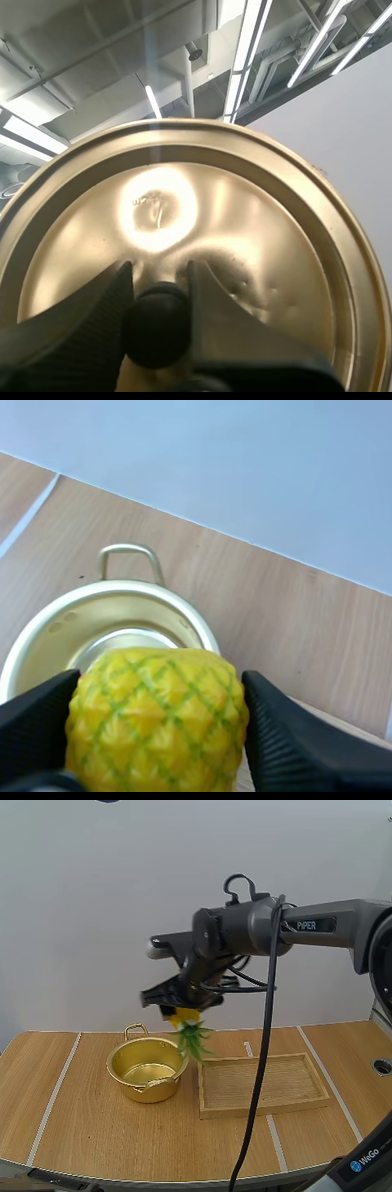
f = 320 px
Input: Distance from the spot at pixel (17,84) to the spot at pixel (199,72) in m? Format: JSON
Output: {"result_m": 1.75}
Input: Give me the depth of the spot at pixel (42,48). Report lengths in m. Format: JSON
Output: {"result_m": 1.94}
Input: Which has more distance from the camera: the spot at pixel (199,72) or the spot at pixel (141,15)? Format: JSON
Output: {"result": "spot at pixel (199,72)"}
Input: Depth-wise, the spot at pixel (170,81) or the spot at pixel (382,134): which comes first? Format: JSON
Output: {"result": "spot at pixel (382,134)"}
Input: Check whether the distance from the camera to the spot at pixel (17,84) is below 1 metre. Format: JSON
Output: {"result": false}
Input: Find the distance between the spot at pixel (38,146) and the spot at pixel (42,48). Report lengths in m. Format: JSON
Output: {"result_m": 0.72}
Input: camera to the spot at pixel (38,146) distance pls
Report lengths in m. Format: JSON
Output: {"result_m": 1.67}
